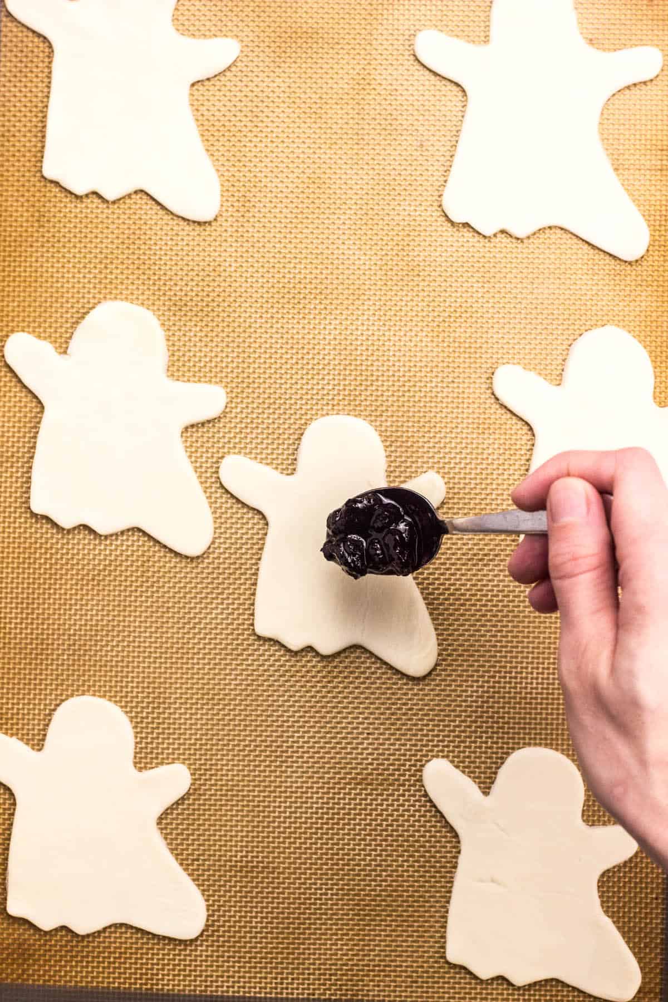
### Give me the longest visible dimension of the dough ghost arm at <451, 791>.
roughly 31 millimetres

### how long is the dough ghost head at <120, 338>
roughly 38 millimetres

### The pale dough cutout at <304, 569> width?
roughly 83 millimetres

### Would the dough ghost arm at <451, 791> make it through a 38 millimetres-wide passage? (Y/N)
Y

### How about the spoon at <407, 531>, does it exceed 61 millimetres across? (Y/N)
N

